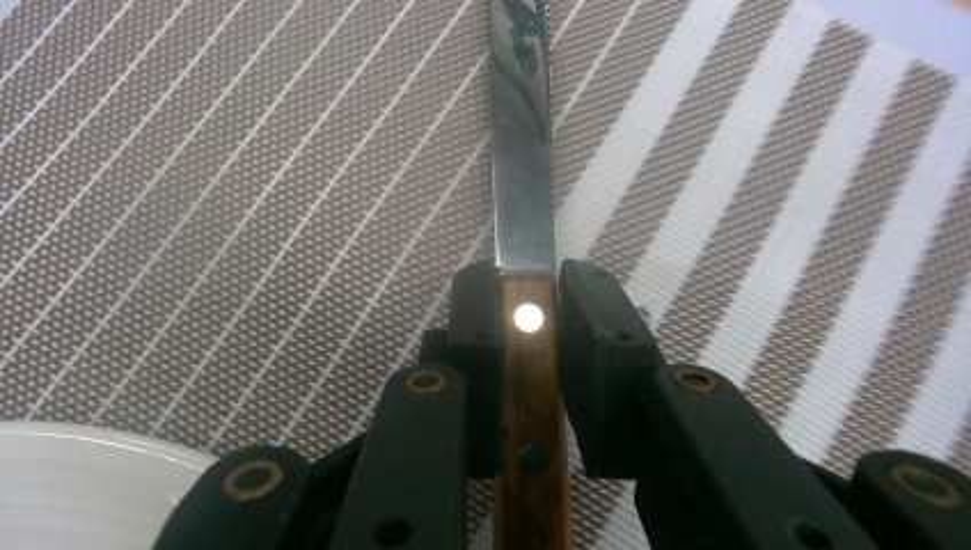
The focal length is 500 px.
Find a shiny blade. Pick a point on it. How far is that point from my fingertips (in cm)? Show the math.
Where the fingertips would meet: pixel (524, 303), depth: about 11.2 cm
Shiny blade: pixel (520, 40), depth: about 10.2 cm
Forward = object depth - fingertip depth = 10.2 - 11.2 = -1.0 cm
Right of the fingertips: about -0.1 cm
Down from the fingertips: about -5.5 cm
Total distance = sqrt(forward^2 + right^2 + down^2) = sqrt((-1.0)^2 + (-0.1)^2 + (-5.5)^2) = 5.6 cm
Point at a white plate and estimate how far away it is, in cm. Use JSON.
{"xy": [95, 482], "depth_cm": 7.6}
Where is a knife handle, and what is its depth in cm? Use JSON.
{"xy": [530, 482], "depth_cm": 8.3}
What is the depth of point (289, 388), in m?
0.11
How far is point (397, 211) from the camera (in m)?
0.12
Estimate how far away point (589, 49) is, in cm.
12.9
